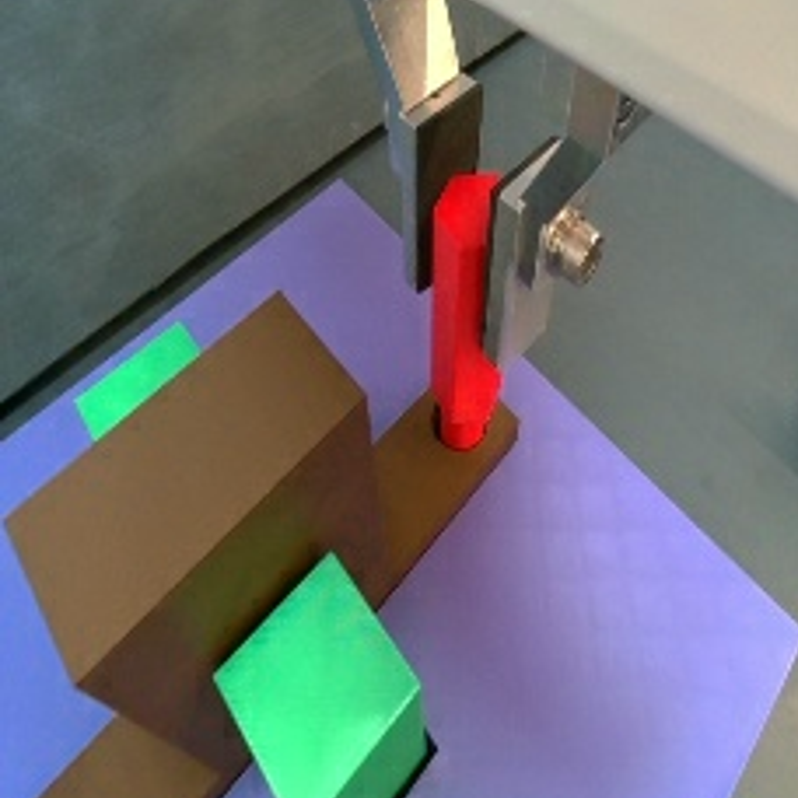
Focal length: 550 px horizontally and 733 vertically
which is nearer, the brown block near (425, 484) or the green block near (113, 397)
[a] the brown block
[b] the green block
[b] the green block
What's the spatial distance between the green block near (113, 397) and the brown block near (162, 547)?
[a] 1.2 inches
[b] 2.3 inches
[b] 2.3 inches
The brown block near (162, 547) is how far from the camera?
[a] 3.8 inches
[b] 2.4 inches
[a] 3.8 inches
